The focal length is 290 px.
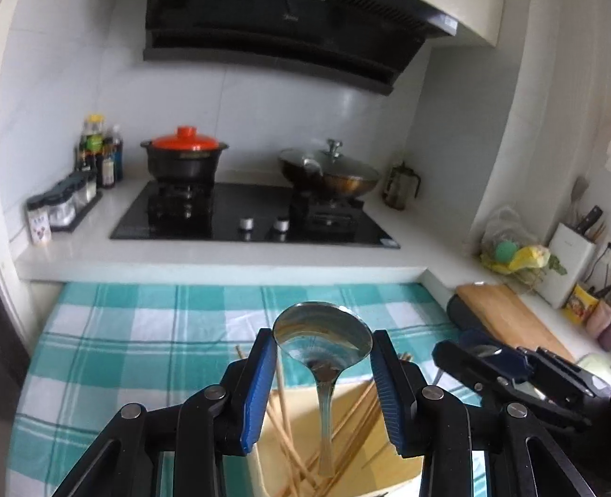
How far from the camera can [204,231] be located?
65.8 cm

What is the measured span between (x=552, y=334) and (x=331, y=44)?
1.058 m

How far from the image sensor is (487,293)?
0.622m

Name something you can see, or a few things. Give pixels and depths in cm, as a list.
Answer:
- teal checked cloth (137, 329): 43.4 cm
- hob (249, 221): 68.8 cm
- wok (329, 174): 71.5 cm
- red-lidded pot (184, 157): 65.6 cm
- steel spoon (322, 339): 11.6 cm

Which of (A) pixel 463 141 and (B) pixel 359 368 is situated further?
(A) pixel 463 141

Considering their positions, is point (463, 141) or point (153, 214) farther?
point (463, 141)

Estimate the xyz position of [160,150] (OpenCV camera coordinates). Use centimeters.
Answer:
(-36.6, -25.0, 63.8)

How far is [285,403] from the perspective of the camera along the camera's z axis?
265 mm

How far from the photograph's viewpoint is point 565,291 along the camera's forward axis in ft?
2.065

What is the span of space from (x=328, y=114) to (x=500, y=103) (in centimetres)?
62.9

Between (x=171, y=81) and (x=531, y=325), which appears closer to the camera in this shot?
(x=531, y=325)

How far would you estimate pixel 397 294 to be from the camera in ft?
2.244

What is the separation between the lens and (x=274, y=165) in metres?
1.079

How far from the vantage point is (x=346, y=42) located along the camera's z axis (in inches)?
30.03

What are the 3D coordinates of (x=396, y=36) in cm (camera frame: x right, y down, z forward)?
(28.5, -70.8, 73.8)

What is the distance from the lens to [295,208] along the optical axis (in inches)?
35.07

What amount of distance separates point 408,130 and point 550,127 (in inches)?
24.29

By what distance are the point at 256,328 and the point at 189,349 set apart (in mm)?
130
